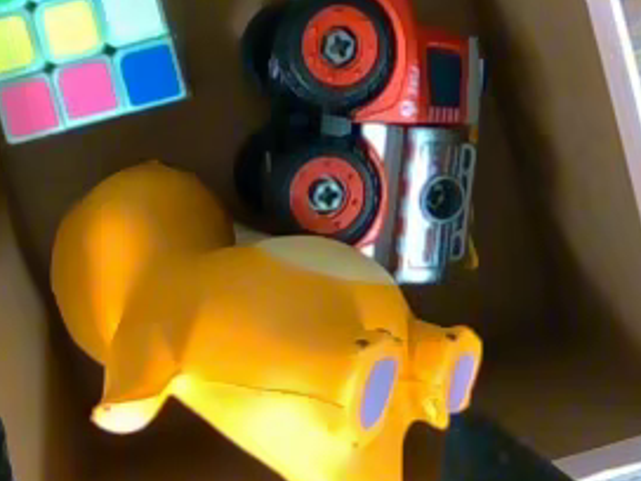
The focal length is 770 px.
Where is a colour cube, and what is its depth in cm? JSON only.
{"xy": [62, 5], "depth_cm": 22.4}
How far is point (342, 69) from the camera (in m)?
0.224
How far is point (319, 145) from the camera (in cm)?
22.9
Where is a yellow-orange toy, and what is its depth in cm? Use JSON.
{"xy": [267, 331], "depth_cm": 20.3}
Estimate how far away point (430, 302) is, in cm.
29.3
